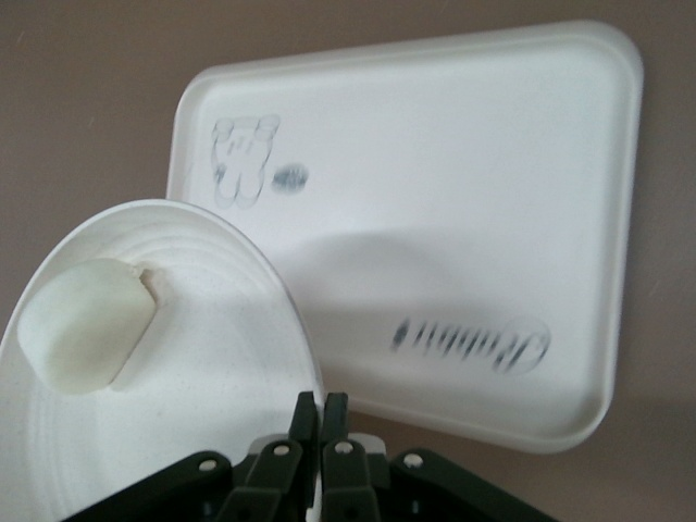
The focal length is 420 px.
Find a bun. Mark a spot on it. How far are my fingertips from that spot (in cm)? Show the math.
Where the fingertips would meet: pixel (323, 415), depth ≈ 16.4 cm
Bun: pixel (87, 325), depth ≈ 18.4 cm
Forward = object depth − fingertip depth = 18.4 − 16.4 = 2.0 cm
Right of the fingertips ≈ -10.5 cm
Down from the fingertips ≈ -3.2 cm
Total distance = √(forward² + right² + down²) = √(2.0² + (-10.5)² + (-3.2)²) = 11.2 cm
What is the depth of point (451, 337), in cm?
24.1
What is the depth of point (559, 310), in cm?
22.1
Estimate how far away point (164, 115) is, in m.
0.345
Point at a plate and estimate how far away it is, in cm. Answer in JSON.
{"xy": [196, 370], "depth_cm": 19.3}
